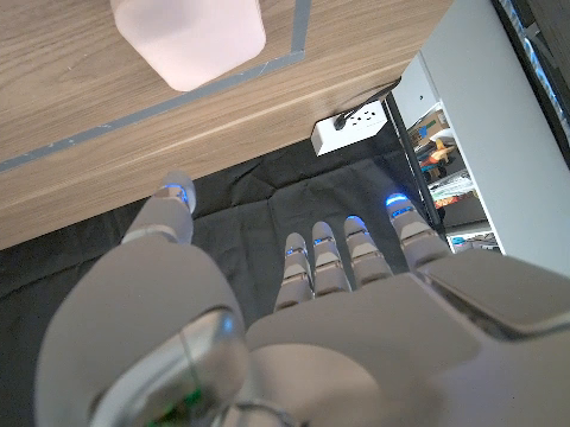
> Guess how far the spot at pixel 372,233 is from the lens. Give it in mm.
696 mm.
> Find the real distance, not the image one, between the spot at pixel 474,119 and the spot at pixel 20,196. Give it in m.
1.797 m.
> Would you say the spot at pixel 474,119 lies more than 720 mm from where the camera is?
Yes.
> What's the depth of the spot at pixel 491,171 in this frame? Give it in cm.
144.9 cm.
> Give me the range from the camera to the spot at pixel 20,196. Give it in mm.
380 mm.
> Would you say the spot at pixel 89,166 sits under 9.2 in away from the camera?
No.
